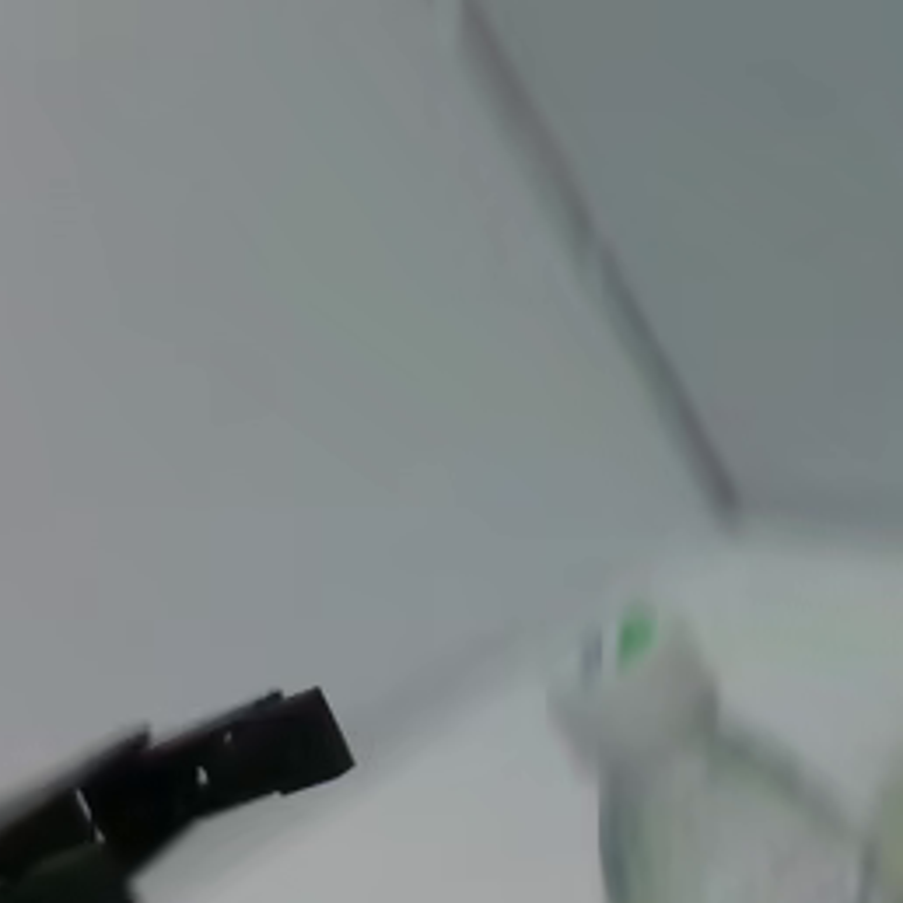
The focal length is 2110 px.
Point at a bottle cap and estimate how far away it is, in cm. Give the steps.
Location: (638, 691)
Opposite edges: (558, 724), (699, 653)
Size in pixels = sqrt((699 - 558)^2 + (724 - 653)^2) = 158 px
Actual size: about 3.3 cm
Depth = focal length * actual size / size in pixels = 2110 * 3.3 / 158 = 44.1 cm
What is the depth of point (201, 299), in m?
0.93
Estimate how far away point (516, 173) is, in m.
0.99
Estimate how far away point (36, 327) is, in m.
0.90
